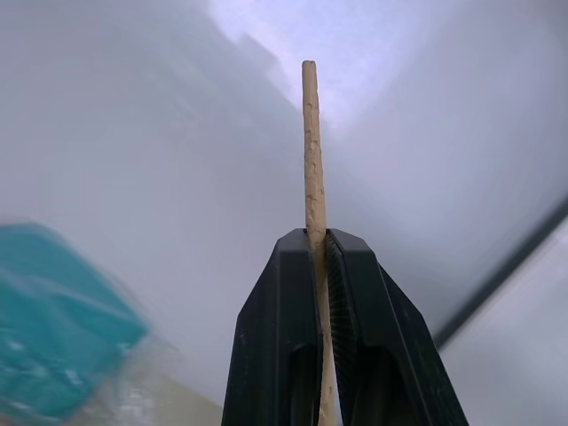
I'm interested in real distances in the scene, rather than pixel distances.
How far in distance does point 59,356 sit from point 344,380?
40.3cm

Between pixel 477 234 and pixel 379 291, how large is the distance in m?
0.840

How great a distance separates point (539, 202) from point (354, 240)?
2.991 feet

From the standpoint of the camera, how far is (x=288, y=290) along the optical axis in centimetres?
6.7

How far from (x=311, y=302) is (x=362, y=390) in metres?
0.019

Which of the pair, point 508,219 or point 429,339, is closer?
point 429,339

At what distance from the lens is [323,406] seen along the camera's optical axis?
0.088 metres

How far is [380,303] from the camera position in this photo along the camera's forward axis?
0.222 ft

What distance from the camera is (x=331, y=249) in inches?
3.32

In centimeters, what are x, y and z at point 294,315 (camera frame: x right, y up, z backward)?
(0.2, -1.8, -6.3)

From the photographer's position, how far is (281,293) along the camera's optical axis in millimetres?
66

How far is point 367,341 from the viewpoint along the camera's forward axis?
0.202 feet

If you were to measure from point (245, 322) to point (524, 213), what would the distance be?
3.021 feet

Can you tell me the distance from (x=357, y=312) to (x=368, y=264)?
13mm

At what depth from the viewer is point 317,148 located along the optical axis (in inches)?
4.47

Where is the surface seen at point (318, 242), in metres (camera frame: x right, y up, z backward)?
(0.009, -0.008, -0.094)

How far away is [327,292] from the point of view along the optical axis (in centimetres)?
8.7

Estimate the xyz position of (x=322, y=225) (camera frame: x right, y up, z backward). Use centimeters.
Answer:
(1.1, -0.3, -9.7)

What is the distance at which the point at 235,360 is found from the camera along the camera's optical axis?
2.45 inches

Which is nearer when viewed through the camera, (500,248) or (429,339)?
(429,339)
